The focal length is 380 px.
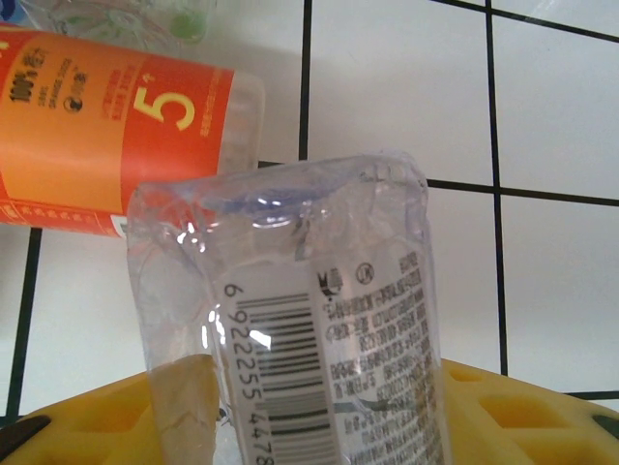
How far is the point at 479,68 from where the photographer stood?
19.8 cm

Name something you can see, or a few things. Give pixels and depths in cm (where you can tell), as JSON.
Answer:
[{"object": "clear bottle", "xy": [328, 320]}, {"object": "orange-labelled bottle", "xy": [105, 126], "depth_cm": 9.3}]

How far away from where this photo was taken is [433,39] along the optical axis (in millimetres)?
194

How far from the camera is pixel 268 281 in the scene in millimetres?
60

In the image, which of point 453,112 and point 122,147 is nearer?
point 122,147

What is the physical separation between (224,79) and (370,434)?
93mm

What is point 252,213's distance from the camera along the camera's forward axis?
2.58 inches

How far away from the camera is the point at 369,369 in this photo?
0.063 metres

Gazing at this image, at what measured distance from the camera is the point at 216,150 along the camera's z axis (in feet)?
0.324

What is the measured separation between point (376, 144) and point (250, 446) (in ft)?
0.477

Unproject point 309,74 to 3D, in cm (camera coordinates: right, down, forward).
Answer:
(0.0, -7.4, 17.4)

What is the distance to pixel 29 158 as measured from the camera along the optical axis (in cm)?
9.1

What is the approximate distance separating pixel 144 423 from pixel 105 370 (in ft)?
0.306

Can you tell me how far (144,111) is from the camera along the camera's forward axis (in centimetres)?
9.5

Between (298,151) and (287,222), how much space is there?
10.9cm

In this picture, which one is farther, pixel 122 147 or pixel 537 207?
pixel 537 207

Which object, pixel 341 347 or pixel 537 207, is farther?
pixel 537 207

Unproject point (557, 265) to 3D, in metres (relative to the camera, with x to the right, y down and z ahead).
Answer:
(0.127, 0.015, 0.194)
